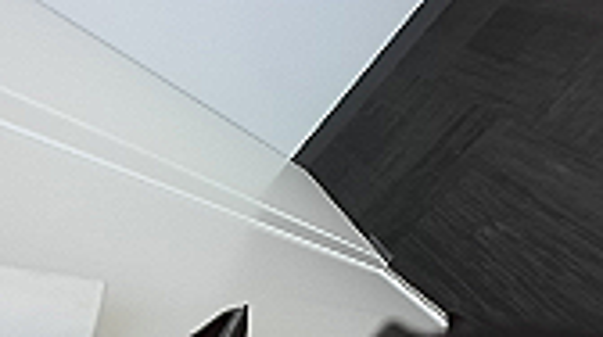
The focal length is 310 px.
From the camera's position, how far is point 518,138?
0.861 m

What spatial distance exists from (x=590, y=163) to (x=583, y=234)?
7.14 inches

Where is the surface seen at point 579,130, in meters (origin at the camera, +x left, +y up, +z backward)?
(-0.730, 0.103, -0.791)

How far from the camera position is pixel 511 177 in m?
0.832

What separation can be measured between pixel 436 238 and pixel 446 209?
8.8cm

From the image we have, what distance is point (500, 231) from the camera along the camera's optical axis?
0.792m

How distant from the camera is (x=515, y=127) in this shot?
0.875 m

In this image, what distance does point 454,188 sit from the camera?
2.945 feet

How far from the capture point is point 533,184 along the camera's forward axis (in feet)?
2.616

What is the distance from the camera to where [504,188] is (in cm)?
82.9

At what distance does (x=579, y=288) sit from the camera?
67.8 centimetres

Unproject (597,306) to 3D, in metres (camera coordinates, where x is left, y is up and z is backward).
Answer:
(-0.639, -0.284, -0.651)

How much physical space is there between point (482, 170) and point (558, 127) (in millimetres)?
210

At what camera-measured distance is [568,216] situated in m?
0.730

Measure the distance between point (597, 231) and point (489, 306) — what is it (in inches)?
11.29

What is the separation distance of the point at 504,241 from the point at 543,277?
106 millimetres

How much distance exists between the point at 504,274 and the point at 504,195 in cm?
20.3

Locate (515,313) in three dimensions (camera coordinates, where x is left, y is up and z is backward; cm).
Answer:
(-50.8, -32.6, -71.1)
